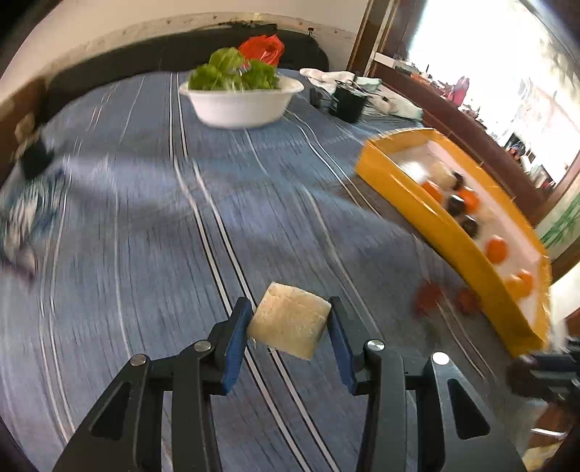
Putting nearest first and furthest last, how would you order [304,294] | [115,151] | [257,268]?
[304,294], [257,268], [115,151]

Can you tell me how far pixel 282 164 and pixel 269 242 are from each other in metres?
0.095

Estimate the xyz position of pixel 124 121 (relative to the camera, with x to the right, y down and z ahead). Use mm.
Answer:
(-246, -184, 228)

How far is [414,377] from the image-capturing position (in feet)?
0.209

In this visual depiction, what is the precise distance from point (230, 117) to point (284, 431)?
0.278 metres

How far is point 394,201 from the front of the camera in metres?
0.208

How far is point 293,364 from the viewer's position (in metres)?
0.118

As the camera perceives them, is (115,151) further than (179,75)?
No

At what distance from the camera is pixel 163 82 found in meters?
0.325

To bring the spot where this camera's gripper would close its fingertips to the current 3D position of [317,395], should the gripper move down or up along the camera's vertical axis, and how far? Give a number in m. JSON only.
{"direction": "down", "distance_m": 0.053}

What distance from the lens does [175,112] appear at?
0.831 feet

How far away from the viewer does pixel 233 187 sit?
0.507 feet

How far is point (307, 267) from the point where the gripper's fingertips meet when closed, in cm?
3.5

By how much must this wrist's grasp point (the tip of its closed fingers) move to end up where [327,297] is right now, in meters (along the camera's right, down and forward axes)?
(0.026, 0.001, 0.016)

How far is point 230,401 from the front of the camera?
0.098 meters

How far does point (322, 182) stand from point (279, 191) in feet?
0.231

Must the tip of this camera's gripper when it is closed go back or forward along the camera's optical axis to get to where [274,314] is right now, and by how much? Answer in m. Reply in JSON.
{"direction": "back", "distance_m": 0.034}

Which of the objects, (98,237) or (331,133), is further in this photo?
(331,133)

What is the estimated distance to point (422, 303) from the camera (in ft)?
0.475

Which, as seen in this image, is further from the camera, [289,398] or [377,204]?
[377,204]

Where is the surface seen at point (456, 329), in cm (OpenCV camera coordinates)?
(14.8, 7.5, 14.6)

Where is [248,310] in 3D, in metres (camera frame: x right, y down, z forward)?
(-0.020, 0.033, 0.108)

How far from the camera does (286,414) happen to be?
9.9 cm

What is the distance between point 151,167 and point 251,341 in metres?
0.155

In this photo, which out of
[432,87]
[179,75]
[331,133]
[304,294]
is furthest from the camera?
[432,87]

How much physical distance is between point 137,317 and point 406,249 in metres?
0.204

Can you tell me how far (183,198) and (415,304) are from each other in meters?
0.201
